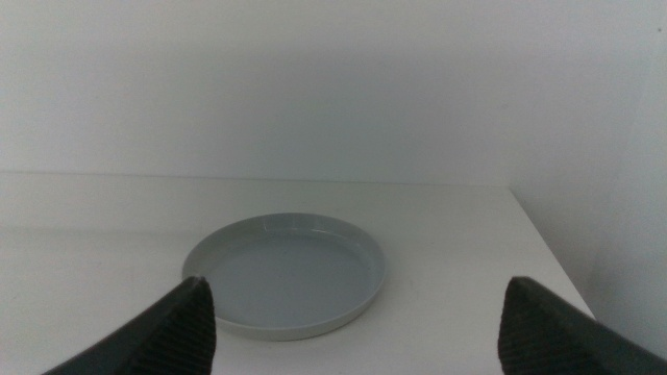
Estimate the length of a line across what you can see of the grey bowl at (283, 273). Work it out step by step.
Actual size ≈ 18.7 cm
Opposite edges: (181, 276), (386, 276)
Size in pixels = 386 − 181 = 205 px
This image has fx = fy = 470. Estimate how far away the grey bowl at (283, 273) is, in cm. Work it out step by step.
Depth = focal length × actual size / size in pixels = 470 × 18.7 / 205 = 42.9 cm
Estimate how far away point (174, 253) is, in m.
0.481
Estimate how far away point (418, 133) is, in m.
0.624
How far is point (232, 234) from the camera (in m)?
0.491
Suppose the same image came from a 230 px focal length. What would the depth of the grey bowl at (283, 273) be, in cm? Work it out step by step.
Depth = focal length × actual size / size in pixels = 230 × 18.7 / 205 = 21.0 cm
